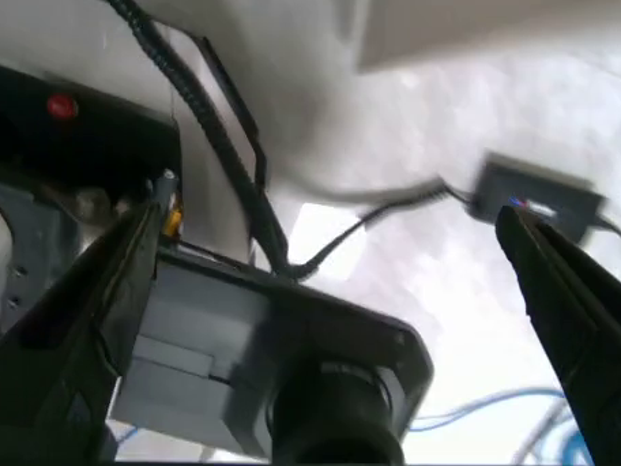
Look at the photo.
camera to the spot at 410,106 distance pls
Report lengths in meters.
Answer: Roughly 0.733 m
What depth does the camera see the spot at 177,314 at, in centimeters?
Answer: Roughly 37.2 cm
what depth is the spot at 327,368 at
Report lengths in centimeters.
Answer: Roughly 36.2 cm
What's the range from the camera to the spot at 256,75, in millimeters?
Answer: Roughly 708 mm
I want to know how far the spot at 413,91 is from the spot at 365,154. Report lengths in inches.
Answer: Roughly 4.9 in
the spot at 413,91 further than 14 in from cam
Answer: Yes
